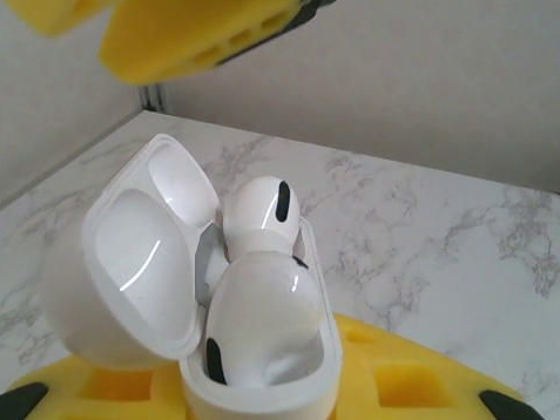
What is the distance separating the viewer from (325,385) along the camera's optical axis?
61 mm

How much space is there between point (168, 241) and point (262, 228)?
2.0 cm

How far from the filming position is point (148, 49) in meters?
0.14

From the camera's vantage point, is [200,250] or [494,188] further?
[494,188]

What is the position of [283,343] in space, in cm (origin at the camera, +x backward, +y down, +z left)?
(-6.8, 1.9, 0.0)

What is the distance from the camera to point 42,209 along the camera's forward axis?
0.56 metres

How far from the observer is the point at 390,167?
24.62 inches

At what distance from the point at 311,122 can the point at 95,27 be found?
36.5 centimetres

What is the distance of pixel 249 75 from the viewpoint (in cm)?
73.9

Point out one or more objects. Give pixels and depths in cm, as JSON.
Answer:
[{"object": "open white charging case", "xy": [267, 410], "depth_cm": 5.6}]

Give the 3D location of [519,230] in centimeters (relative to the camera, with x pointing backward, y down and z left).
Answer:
(-51.9, 2.2, -26.4)

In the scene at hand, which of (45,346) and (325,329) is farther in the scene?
(45,346)

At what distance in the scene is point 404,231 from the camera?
0.52 meters

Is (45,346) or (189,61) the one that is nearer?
(189,61)

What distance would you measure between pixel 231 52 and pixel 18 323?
0.39m

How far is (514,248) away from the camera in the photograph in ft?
1.64

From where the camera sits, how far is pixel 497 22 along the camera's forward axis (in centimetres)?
55.9
